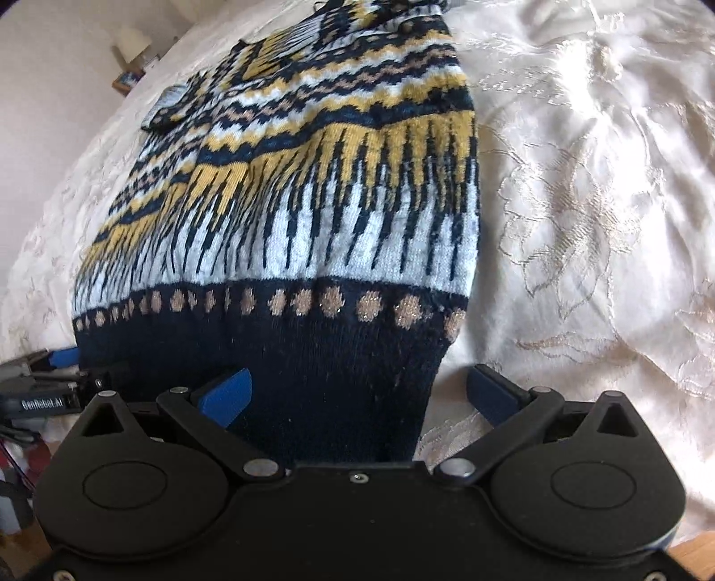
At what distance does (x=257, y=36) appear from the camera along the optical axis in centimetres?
42.0

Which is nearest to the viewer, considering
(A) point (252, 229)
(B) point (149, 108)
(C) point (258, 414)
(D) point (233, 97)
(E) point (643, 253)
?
(E) point (643, 253)

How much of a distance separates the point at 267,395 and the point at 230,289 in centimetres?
5.8

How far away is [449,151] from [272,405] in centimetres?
14.2

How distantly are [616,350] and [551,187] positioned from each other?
0.072 meters

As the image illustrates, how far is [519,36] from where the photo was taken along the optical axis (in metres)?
0.163

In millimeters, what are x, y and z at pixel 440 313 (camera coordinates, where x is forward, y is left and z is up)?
(126, -30, -7)

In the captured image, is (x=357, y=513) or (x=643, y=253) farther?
(x=643, y=253)

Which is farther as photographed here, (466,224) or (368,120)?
(368,120)

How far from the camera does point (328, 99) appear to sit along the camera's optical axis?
0.191 metres

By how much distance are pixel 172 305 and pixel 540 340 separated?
0.192 metres

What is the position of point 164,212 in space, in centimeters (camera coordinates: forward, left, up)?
(21.2, 14.9, 6.2)

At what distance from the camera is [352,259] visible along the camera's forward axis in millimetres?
140

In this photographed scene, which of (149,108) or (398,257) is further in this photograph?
(149,108)

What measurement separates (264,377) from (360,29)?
1.006 ft

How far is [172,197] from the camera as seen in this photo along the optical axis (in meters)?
0.216

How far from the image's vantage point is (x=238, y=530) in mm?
40

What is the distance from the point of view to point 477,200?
12.9cm

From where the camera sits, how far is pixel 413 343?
0.127 metres

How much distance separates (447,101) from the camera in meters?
0.151

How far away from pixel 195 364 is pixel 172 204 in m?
0.125

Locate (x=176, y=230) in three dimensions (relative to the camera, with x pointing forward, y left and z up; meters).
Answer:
(0.186, 0.119, 0.041)

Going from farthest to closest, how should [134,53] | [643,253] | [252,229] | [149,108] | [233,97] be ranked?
[134,53] > [149,108] > [233,97] > [252,229] > [643,253]
